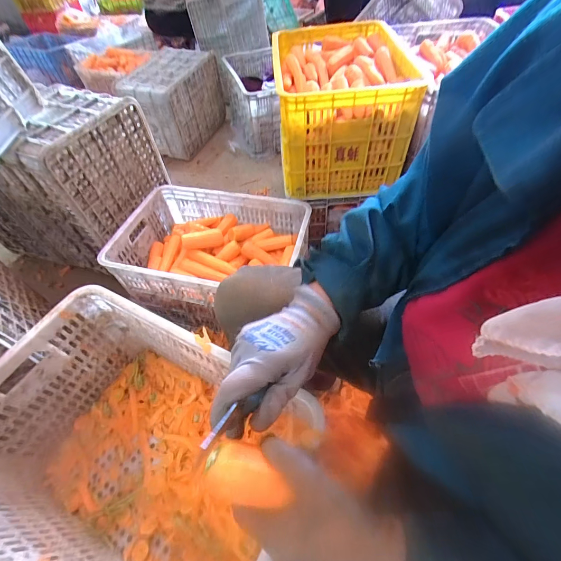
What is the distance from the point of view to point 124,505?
2.254 ft

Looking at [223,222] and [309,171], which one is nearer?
[309,171]

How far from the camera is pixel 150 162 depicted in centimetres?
104.3

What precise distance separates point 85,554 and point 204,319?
0.559 metres

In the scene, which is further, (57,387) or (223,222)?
(223,222)

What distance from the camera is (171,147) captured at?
68.24 inches

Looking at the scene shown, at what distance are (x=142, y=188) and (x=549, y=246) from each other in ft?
3.553

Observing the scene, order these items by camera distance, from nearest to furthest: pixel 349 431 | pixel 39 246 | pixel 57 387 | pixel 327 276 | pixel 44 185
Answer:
pixel 327 276, pixel 349 431, pixel 57 387, pixel 44 185, pixel 39 246

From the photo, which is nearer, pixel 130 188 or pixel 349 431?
pixel 349 431

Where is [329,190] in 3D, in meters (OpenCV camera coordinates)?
(0.148, -0.269, 0.890)

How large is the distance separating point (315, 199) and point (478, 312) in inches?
28.58

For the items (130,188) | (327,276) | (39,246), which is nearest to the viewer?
(327,276)

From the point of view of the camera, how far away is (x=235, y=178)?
1489 millimetres

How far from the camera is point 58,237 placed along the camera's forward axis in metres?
1.060

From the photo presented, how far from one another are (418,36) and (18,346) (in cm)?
144.6

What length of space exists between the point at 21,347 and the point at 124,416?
0.315 metres

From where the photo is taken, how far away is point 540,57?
0.159m

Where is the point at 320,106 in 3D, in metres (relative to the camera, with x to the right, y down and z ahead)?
(0.095, -0.413, 0.703)

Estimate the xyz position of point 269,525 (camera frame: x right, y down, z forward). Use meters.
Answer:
(-0.008, 0.190, 0.230)

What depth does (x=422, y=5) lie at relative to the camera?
1.369 m

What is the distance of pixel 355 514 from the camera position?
228mm

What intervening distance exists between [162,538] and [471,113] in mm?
899

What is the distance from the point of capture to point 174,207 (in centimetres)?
108.2
